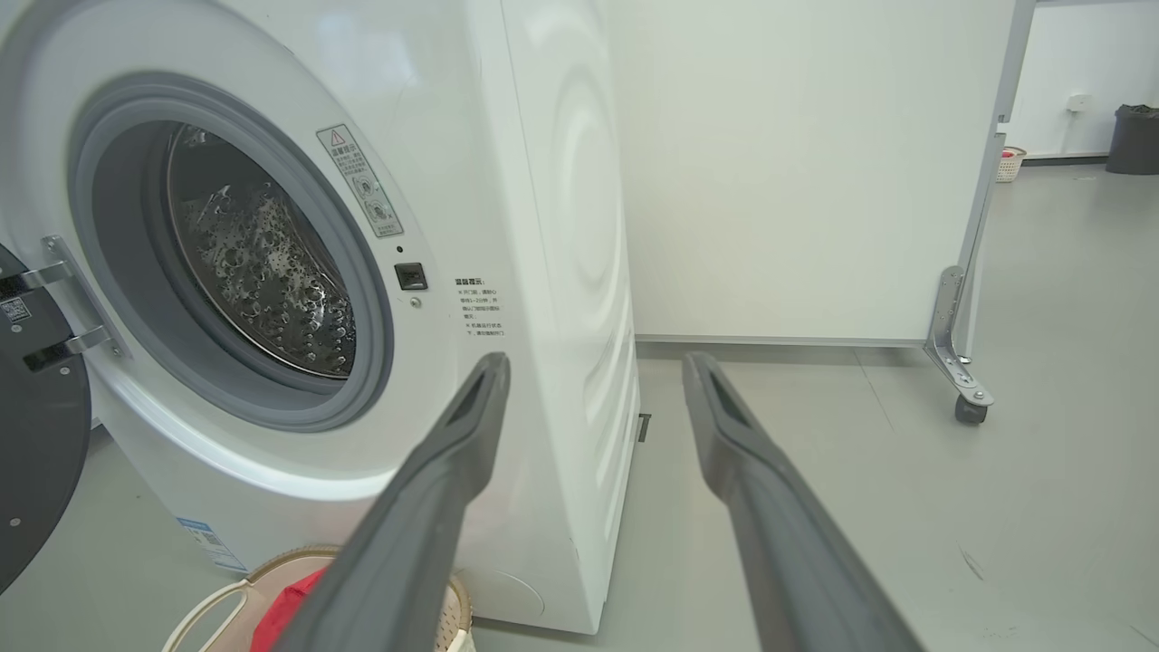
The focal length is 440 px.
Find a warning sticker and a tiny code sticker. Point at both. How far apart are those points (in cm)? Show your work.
Warning sticker: pixel (336, 137), depth ≈ 29.2 cm
Tiny code sticker: pixel (481, 304), depth ≈ 30.8 cm
Gap in the image plane ≈ 14.3 cm
Depth gap = 30.8 - 29.2 = 1.6 cm
Total distance = √(gap in the image plane² + depth gap²) = √(14.3² + 1.6²) = 14.4 cm
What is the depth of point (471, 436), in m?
0.084
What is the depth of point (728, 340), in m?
0.952
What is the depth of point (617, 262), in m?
0.648
